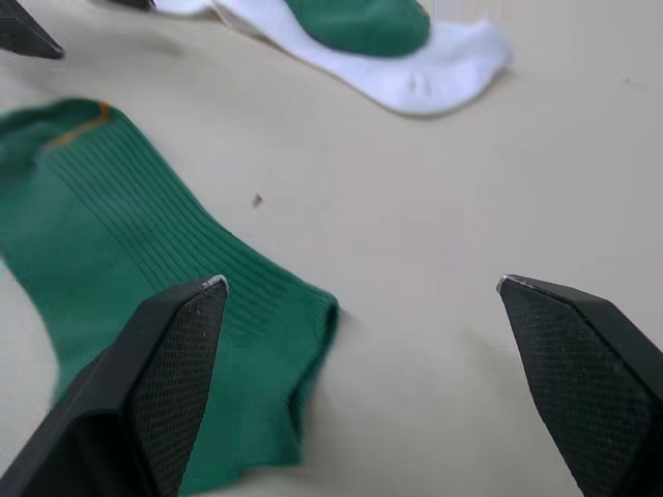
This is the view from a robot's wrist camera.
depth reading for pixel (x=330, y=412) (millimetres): 128
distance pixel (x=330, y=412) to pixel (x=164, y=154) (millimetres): 151
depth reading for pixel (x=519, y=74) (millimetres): 232
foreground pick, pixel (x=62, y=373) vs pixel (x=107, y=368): pixel (x=107, y=368)
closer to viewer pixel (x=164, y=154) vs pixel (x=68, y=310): pixel (x=68, y=310)
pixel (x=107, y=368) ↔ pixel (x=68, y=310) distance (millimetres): 111
